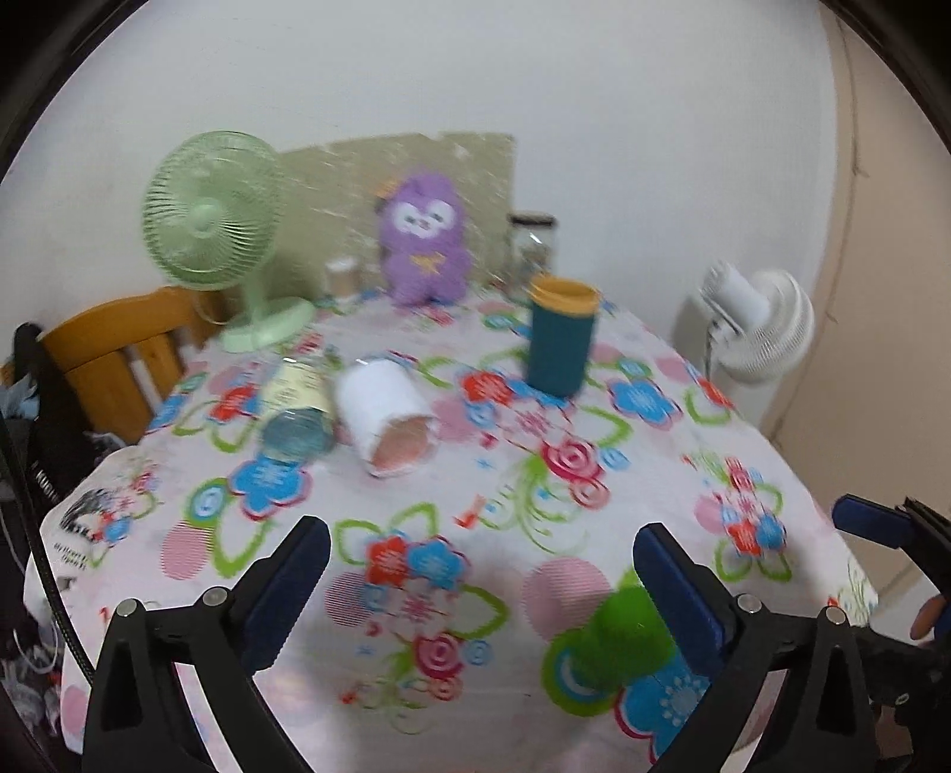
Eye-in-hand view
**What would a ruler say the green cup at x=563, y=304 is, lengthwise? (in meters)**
I'd guess 0.116 metres.

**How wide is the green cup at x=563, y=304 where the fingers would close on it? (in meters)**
It's about 0.057 metres across.

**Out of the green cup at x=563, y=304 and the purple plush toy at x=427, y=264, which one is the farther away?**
Farther: the purple plush toy

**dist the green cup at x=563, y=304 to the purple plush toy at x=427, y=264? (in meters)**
Roughly 0.294 metres in a straight line.

